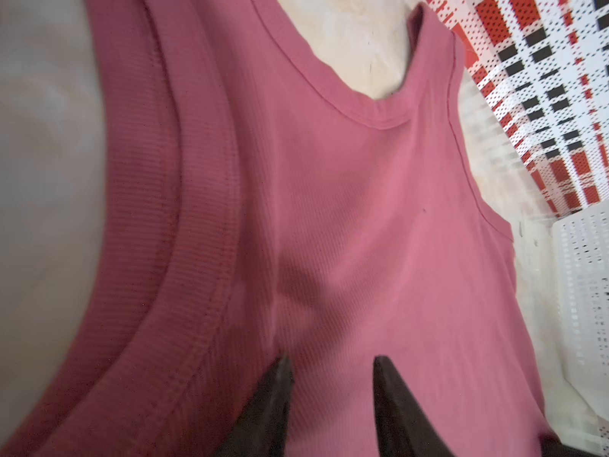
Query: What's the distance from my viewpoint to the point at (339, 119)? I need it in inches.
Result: About 5.7 in.
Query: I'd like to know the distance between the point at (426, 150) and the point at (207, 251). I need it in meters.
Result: Approximately 0.181 m.
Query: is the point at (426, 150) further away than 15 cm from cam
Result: yes
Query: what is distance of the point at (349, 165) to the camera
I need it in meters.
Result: It's 0.139 m away.
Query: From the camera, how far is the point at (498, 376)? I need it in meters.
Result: About 0.196 m.
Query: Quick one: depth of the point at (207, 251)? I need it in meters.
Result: Approximately 0.090 m.
